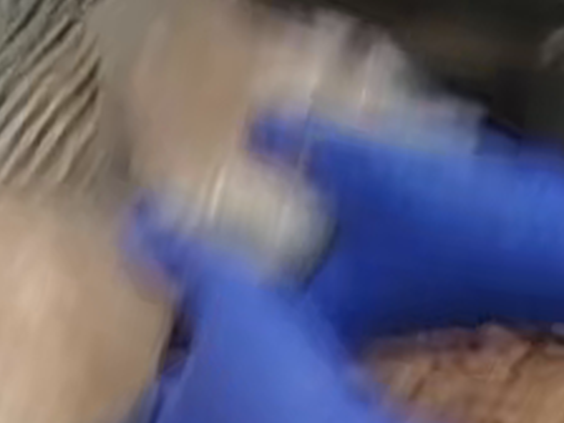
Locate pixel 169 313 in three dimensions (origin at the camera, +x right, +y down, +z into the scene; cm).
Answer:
(-2.8, 2.6, 40.5)

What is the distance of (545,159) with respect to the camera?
0.489m

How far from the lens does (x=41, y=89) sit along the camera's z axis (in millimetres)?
500

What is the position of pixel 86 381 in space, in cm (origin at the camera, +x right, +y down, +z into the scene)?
(-5.1, 4.4, 41.8)

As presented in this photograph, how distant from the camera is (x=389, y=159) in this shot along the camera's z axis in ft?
1.602

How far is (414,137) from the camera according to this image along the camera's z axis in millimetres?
497

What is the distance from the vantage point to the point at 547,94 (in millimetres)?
823

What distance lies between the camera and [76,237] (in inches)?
17.03

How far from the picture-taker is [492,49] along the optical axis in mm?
849

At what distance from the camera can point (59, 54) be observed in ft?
1.674

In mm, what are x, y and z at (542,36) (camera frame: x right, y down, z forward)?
(135, -91, 826)

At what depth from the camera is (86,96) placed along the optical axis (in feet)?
1.574
